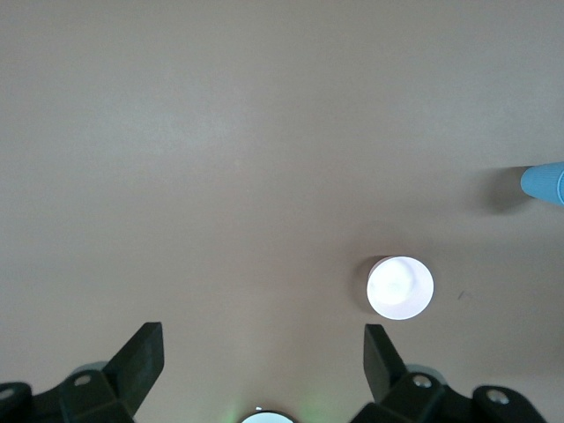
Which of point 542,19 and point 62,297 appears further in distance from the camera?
point 62,297

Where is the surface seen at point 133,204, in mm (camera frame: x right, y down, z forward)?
(-286, -20, 643)

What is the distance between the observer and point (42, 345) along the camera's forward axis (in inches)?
27.43

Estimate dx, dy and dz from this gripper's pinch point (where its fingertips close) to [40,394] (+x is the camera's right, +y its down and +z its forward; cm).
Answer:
(-6.6, -0.6, -5.8)

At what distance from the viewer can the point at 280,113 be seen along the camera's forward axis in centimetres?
60.9

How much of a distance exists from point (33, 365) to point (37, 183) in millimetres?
381

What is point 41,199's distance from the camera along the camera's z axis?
0.645 meters

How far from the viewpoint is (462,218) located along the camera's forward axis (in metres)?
0.634

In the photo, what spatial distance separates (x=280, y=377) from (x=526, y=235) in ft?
1.813

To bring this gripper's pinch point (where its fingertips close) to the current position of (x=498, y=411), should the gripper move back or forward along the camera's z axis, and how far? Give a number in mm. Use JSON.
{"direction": "back", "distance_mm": 74}

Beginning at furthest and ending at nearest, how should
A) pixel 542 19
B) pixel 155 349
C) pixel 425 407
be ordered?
pixel 542 19 → pixel 155 349 → pixel 425 407

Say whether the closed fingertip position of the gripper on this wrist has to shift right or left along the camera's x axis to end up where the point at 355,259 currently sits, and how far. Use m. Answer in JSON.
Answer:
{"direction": "right", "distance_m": 0.145}

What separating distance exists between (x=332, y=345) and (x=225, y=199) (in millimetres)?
360

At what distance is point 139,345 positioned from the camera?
0.128m

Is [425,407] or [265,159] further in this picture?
[265,159]

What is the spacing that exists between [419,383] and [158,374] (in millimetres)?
107

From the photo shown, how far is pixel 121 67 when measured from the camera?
1.972 feet

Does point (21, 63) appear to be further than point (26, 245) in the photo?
No

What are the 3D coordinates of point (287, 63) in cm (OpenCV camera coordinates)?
(0.5, -26.4, 59.4)

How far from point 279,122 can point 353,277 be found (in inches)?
12.65

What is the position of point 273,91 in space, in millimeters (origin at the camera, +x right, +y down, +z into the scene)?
(-20, -219, 603)

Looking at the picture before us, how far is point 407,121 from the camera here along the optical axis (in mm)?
607

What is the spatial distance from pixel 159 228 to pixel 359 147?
40.2 cm

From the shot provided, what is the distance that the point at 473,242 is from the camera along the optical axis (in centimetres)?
64.2

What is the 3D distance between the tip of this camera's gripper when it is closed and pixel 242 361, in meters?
0.584

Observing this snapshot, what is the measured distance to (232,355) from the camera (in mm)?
691

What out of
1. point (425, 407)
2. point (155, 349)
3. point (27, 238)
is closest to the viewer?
point (425, 407)
